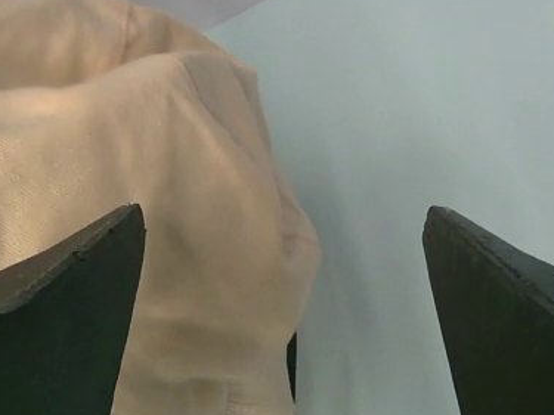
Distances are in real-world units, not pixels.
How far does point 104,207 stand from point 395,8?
0.501m

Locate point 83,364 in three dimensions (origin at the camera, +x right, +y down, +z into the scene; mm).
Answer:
(-37, 29, 113)

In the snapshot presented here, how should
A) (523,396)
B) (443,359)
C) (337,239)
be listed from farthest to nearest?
(337,239), (443,359), (523,396)

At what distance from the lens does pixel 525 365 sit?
9.0 centimetres

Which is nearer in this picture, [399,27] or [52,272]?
[52,272]

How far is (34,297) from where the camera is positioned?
0.091m

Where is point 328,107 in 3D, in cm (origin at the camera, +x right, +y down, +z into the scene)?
(5.3, -10.6, 59.5)

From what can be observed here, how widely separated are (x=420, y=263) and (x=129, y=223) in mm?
381

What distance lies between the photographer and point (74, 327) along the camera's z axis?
0.107 m

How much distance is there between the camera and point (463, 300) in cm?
12.0

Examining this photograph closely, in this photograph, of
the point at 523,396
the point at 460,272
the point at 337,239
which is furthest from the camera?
the point at 337,239

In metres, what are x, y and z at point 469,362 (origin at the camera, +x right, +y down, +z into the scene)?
(0.039, 0.031, 0.119)

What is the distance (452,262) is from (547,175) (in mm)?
381

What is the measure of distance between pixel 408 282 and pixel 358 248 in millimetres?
57

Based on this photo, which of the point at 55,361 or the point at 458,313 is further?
the point at 458,313

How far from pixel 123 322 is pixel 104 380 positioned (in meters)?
0.015

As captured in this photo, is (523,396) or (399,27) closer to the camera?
(523,396)

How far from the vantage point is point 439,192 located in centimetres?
50.1

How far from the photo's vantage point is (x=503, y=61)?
518 millimetres

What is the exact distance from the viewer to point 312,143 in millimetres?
588

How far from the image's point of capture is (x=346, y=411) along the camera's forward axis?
474 mm

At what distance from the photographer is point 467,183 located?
1.612ft

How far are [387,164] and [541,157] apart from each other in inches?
5.24
